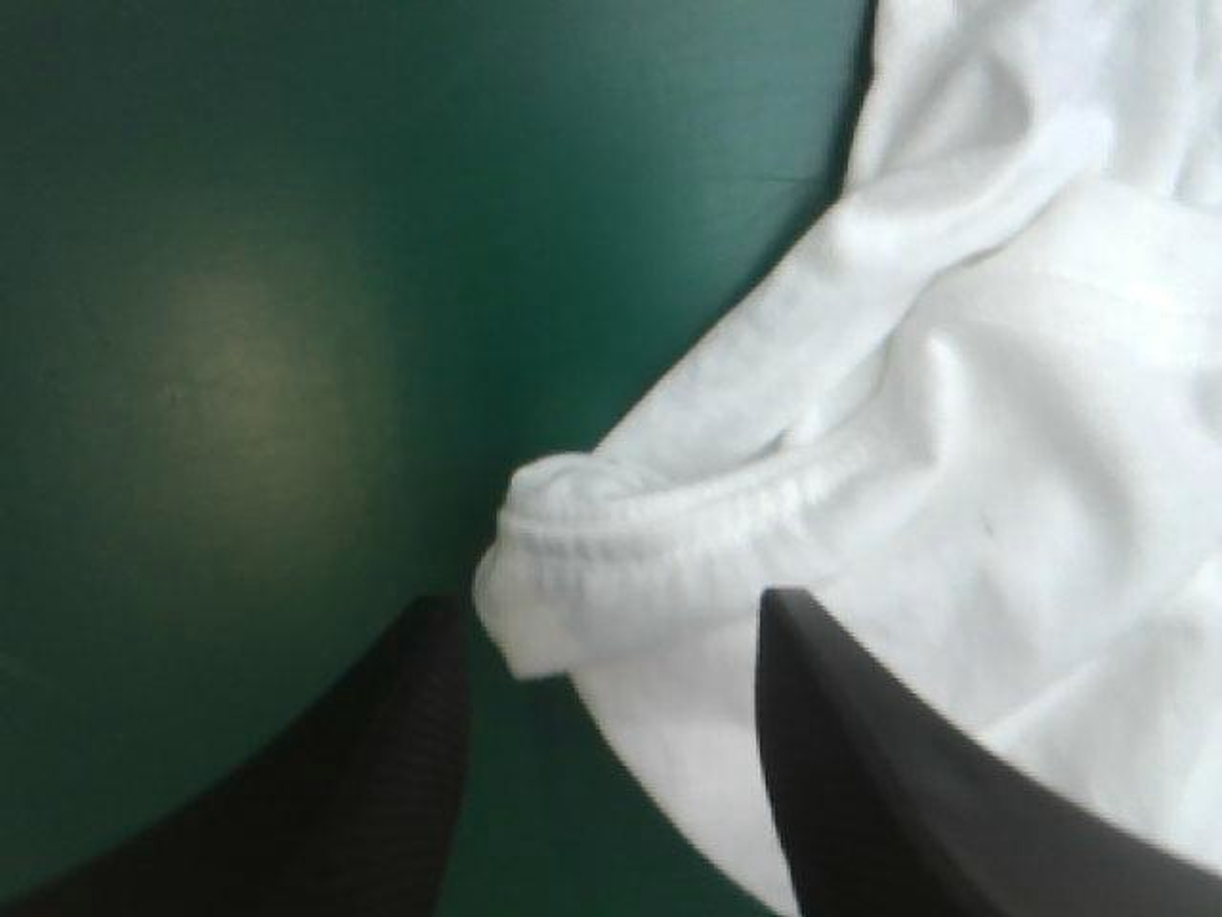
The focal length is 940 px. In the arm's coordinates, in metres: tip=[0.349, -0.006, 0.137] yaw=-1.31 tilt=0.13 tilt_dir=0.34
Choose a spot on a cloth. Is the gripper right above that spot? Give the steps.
Cloth: pixel (948, 428)
Where the gripper would land: (614, 544)
Error right in the picture ≈ 0.057 m
Error up in the picture ≈ 0.017 m
Picture right, in the arm's axes = (cos(yaw), sin(yaw)) = (cos(-1.31), sin(-1.31)) = (0.258, -0.966)
Picture up, in the arm's axes = (-sin(yaw), cos(yaw)) = (0.966, 0.258)
Move = error right · picture right + error up · picture up = 0.057 · (0.258, -0.966) + 0.017 · (0.966, 0.258) = (0.031, -0.051) m
Target = tip + move = (0.349, -0.006) + (0.031, -0.051) = (0.380, -0.057) m
Distance to move = √(0.031² + (-0.051)²) = 0.060 m
Lined up (within 0.02 m)? 0.060 ≥ 0.02, so no
